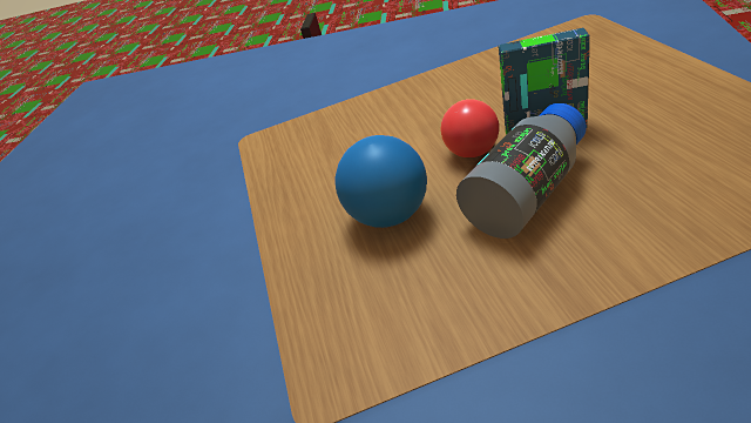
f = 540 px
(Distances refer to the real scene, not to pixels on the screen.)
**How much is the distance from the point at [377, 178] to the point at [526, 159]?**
about 3 inches

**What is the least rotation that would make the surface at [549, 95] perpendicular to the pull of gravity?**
about 90°

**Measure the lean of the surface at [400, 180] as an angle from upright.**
about 27°

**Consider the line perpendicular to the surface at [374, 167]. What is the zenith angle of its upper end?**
about 37°

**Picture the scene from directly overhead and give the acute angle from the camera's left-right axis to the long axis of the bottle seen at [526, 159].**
about 50°

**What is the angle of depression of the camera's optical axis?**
about 38°

